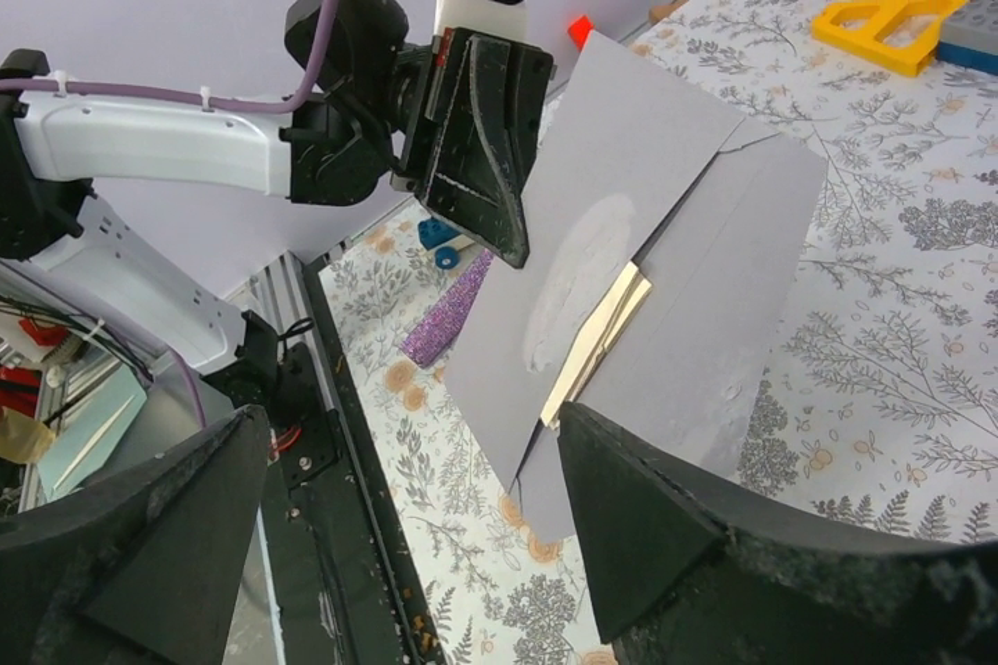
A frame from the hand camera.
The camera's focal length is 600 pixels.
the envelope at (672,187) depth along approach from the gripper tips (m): 0.112
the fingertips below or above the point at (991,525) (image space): above
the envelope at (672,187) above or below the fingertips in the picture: above
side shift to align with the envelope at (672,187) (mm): right by 100
